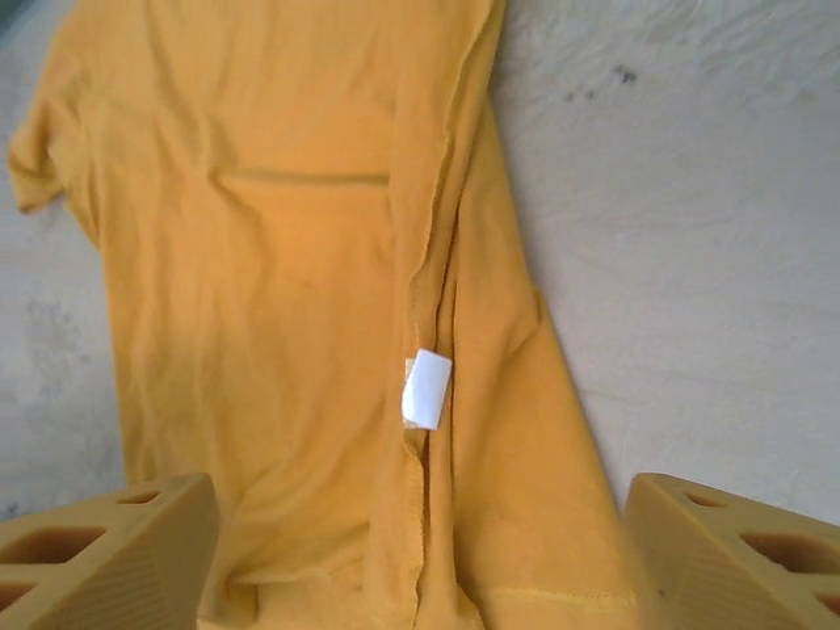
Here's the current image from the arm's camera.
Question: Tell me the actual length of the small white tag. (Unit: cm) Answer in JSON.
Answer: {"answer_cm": 3.2}

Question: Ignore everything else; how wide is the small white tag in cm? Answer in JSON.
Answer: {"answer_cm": 1.8}

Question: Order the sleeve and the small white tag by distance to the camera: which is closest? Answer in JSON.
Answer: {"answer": "small white tag"}

